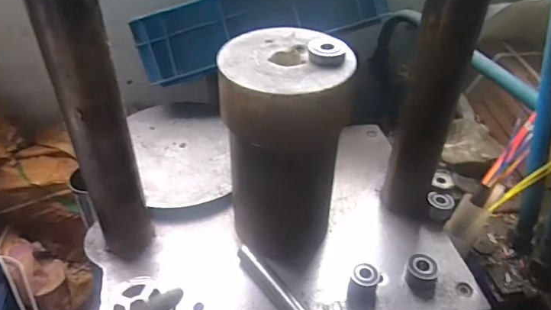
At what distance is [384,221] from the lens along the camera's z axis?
67.3cm

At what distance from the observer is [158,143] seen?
0.765 meters

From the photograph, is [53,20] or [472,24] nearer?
[53,20]

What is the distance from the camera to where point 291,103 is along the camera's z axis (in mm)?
455

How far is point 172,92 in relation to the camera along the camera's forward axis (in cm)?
119.9

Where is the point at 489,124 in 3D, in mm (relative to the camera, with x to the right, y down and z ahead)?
(538, -78, 1189)

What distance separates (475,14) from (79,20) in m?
0.397

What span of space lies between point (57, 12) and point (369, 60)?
2.476ft

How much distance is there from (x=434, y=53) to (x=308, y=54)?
0.465 ft

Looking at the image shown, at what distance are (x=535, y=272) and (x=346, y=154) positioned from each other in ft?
1.075

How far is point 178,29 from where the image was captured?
781mm

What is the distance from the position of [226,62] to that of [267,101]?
0.243 feet

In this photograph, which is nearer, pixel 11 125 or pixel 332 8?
pixel 332 8

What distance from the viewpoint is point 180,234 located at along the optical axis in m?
0.644

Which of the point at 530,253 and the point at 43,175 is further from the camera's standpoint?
the point at 43,175

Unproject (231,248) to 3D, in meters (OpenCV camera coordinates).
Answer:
(-0.060, 0.128, 0.631)

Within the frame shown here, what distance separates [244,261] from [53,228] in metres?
0.602

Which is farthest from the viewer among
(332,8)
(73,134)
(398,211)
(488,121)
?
(488,121)

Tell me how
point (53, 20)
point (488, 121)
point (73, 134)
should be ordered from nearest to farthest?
point (53, 20)
point (73, 134)
point (488, 121)

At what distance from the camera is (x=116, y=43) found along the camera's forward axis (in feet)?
3.599

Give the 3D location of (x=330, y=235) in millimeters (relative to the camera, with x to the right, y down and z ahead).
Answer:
(76, 112, 649)

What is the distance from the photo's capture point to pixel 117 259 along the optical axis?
1.991 ft

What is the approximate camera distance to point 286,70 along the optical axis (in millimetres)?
485
